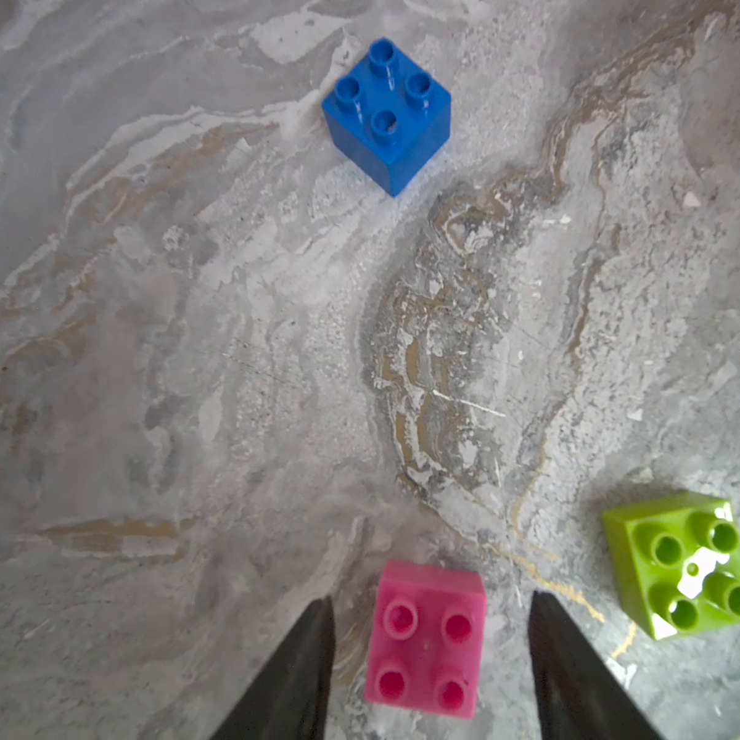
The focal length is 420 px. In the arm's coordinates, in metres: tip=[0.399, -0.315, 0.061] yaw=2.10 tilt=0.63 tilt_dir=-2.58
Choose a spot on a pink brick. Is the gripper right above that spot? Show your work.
Pink brick: pixel (425, 636)
Where the gripper would land: (435, 579)
Error right in the image: about -0.003 m
Error up in the image: about -0.015 m
Image right, in the arm's axes = (cos(yaw), sin(yaw)) = (cos(2.10), sin(2.10)) = (-0.505, 0.863)
Image up, in the arm's axes = (-sin(yaw), cos(yaw)) = (-0.863, -0.505)
Move = error right * image right + error up * image up = -0.003 * (-0.505, 0.863) + (-0.015) * (-0.863, -0.505) = (0.014, 0.005) m
Goal = tip + move = (0.399, -0.315) + (0.014, 0.005) = (0.413, -0.310) m
Length of the move = sqrt(0.014^2 + 0.005^2) = 0.015 m
Lined up (within 0.02 m)? 0.015 < 0.02, so yes
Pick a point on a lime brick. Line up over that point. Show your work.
Lime brick: pixel (681, 562)
Where the gripper would land: (435, 579)
Error right in the image: about 0.069 m
Error up in the image: about 0.005 m
Image right, in the arm's axes = (cos(yaw), sin(yaw)) = (cos(2.10), sin(2.10)) = (-0.505, 0.863)
Image up, in the arm's axes = (-sin(yaw), cos(yaw)) = (-0.863, -0.505)
Move = error right * image right + error up * image up = 0.069 * (-0.505, 0.863) + 0.005 * (-0.863, -0.505) = (-0.039, 0.057) m
Goal = tip + move = (0.399, -0.315) + (-0.039, 0.057) = (0.360, -0.258) m
Length of the move = sqrt((-0.039)^2 + 0.057^2) = 0.069 m
Lined up before the move (within 0.02 m)? 0.069 >= 0.02, so no
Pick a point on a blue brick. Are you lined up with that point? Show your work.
Blue brick: pixel (388, 112)
Where the gripper would land: (435, 579)
Error right in the image: about -0.014 m
Error up in the image: about 0.134 m
Image right, in the arm's axes = (cos(yaw), sin(yaw)) = (cos(2.10), sin(2.10)) = (-0.505, 0.863)
Image up, in the arm's axes = (-sin(yaw), cos(yaw)) = (-0.863, -0.505)
Move = error right * image right + error up * image up = -0.014 * (-0.505, 0.863) + 0.134 * (-0.863, -0.505) = (-0.109, -0.080) m
Goal = tip + move = (0.399, -0.315) + (-0.109, -0.080) = (0.290, -0.395) m
Length of the move = sqrt((-0.109)^2 + (-0.080)^2) = 0.135 m
Lined up (within 0.02 m)? 0.135 >= 0.02, so no
